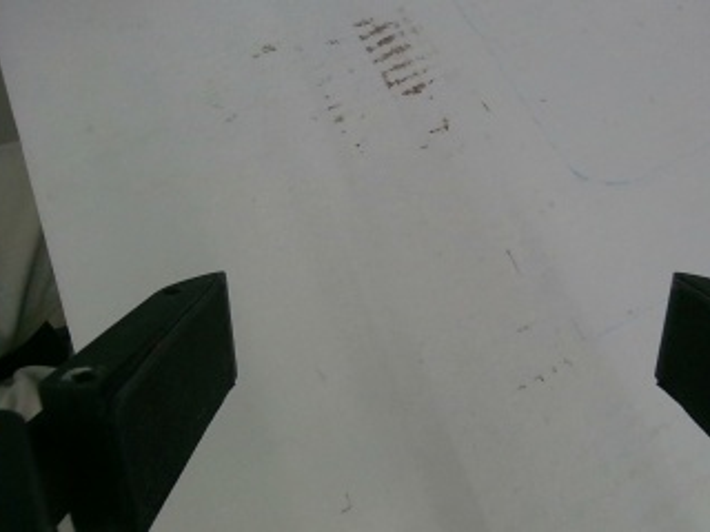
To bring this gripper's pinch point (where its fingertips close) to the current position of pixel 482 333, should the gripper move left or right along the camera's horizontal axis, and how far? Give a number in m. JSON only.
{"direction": "right", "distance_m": 0.050}

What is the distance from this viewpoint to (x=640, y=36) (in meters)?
0.321

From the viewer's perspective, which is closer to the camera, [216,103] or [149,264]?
[149,264]

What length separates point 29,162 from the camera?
1.011 ft

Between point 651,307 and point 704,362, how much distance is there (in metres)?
0.208

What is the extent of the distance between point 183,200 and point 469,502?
22.8cm

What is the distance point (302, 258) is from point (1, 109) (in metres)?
1.183

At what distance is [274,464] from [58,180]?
210mm

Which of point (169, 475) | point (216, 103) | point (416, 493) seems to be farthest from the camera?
point (216, 103)

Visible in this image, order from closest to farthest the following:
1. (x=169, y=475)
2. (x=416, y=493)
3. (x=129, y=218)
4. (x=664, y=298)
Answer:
(x=169, y=475) < (x=416, y=493) < (x=664, y=298) < (x=129, y=218)

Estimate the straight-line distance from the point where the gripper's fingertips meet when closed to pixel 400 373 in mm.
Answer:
151

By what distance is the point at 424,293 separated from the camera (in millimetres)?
267

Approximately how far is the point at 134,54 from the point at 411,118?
0.189m

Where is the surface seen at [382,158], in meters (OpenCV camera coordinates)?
(0.018, -0.066, 0.297)

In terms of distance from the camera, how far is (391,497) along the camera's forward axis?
23.4 centimetres

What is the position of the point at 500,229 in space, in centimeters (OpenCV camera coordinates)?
(8.6, -2.2, 27.8)

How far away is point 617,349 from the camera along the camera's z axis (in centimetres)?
25.1

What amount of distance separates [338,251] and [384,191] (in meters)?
0.047

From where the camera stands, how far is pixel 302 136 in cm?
30.5

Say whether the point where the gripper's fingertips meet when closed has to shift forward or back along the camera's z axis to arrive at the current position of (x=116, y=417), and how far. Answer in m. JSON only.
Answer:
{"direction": "back", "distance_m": 0.049}

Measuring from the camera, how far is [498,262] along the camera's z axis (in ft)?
0.888

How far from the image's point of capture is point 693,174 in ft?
0.930

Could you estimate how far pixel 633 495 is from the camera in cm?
22.6

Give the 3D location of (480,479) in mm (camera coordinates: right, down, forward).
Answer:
(62, 106, 234)

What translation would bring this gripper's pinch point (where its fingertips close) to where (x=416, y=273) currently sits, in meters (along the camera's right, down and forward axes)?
(0.015, -0.002, 0.160)

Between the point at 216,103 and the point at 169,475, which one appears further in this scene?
the point at 216,103
